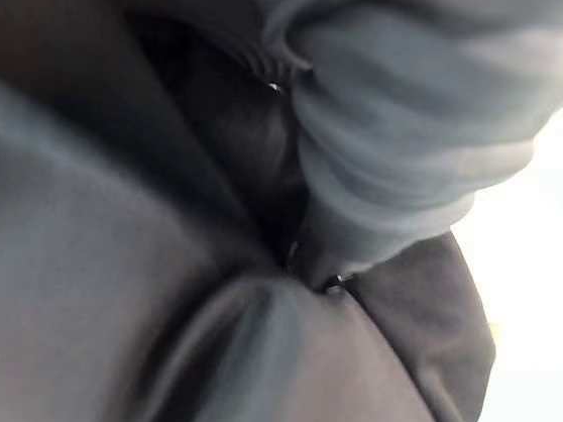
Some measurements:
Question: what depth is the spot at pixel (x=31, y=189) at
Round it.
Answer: 4 cm

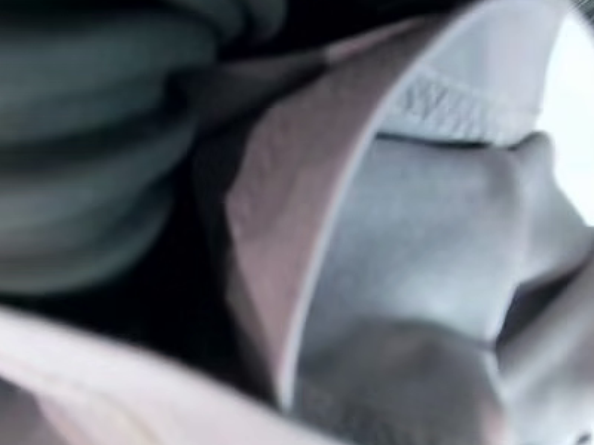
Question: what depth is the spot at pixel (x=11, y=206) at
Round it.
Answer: 5 cm

